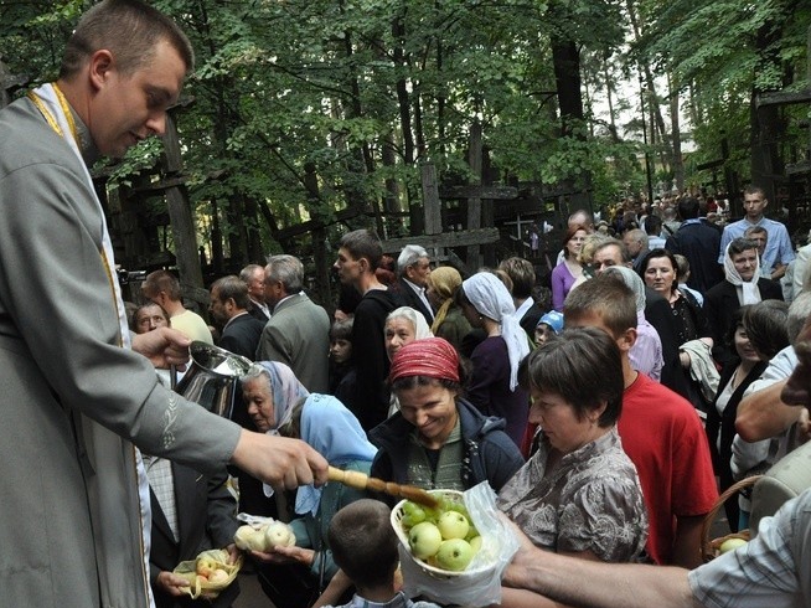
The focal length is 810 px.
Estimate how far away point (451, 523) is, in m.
2.125
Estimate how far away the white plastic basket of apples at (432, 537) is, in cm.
216.8
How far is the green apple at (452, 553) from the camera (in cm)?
204.9
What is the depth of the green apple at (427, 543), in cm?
208.6
